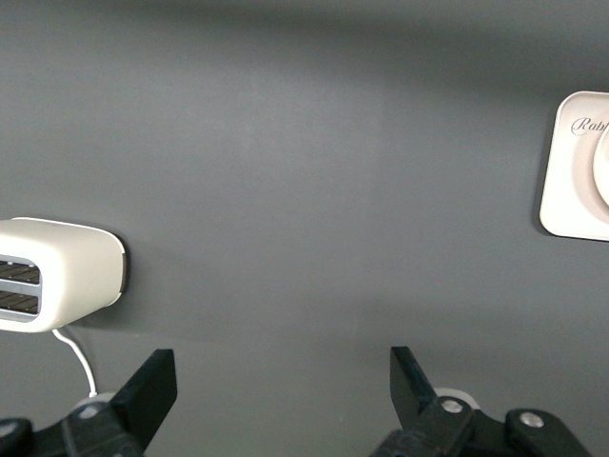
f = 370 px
Q: Say the depth of point (412, 244).
Options: 0.135m | 0.606m | 0.286m
A: 0.606m
Q: Guess how far point (88, 209) is from the lens.
Options: 0.640m | 1.235m
A: 0.640m
Q: Say the depth of point (250, 241).
Options: 0.446m | 0.625m
A: 0.625m
